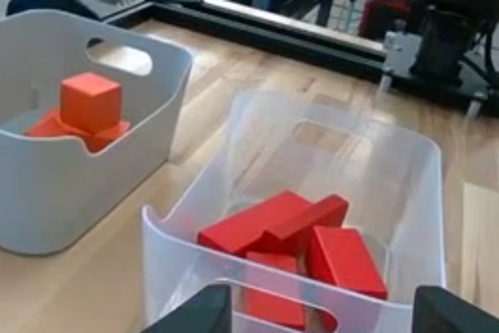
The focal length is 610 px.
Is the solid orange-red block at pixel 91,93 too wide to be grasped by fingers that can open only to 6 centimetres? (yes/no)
no

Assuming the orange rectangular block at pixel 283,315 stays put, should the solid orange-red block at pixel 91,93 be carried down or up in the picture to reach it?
down

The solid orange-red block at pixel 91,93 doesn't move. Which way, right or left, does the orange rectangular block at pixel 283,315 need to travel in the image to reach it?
left

